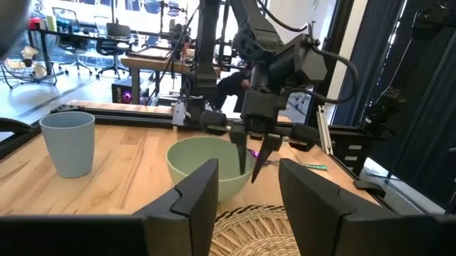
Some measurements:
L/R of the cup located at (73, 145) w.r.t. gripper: Left
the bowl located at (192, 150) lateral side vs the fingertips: Left
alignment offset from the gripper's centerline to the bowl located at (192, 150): 9 centimeters left; 15 centimeters down
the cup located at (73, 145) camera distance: 39 centimeters
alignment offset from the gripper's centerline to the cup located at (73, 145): 28 centimeters left; 10 centimeters down
